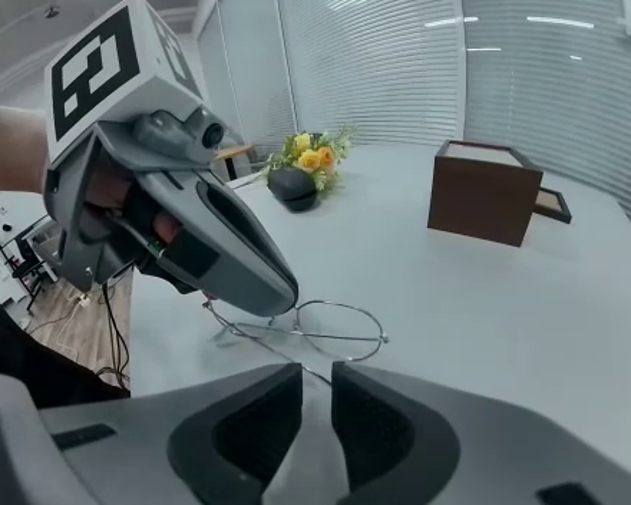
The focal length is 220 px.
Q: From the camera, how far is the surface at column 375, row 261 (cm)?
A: 23.8
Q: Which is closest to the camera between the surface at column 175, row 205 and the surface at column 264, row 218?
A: surface at column 175, row 205
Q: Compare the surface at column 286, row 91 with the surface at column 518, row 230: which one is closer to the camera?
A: surface at column 518, row 230
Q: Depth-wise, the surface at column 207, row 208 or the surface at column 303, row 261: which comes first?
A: surface at column 207, row 208
